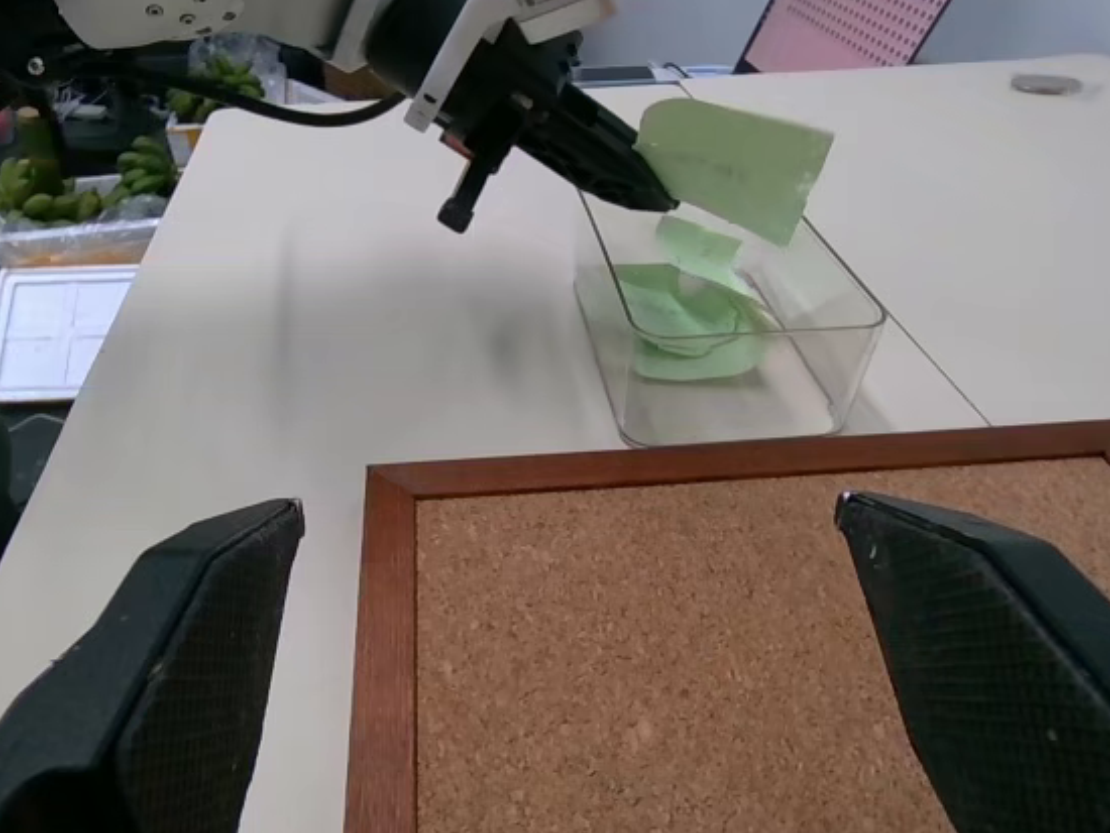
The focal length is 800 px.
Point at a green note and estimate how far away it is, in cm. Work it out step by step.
Position in the image: (741, 166)
Edges: (642, 121), (808, 191)
Apparent size = √((808 - 642)² + (191 - 121)²) = 180 px
True size ≈ 7.5 cm
Distance = focal length · true size / apparent size = 800 · 7.5 / 180 = 33.3 cm
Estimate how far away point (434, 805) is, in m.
0.203
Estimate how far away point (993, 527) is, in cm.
8.0
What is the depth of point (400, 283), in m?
0.424
